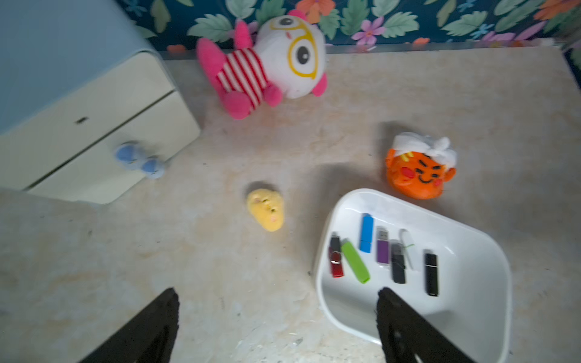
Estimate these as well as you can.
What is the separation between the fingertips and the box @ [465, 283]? approximately 13 in
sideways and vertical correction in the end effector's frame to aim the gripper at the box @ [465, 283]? 10 in to the right and 6 in down
